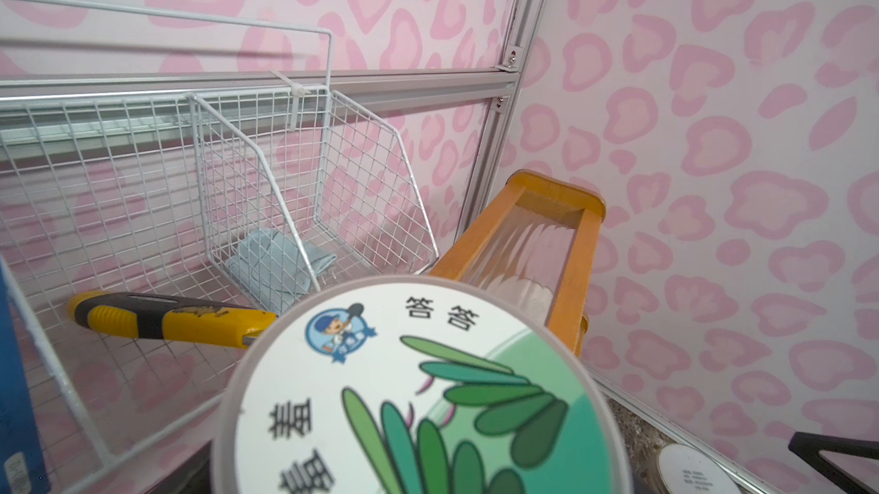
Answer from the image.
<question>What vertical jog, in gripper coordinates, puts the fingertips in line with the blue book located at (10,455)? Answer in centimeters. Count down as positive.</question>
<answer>3.7</answer>
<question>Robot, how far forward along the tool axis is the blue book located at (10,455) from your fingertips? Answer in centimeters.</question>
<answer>2.6</answer>
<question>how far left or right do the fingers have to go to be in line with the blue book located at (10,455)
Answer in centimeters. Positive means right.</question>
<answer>-15.2</answer>
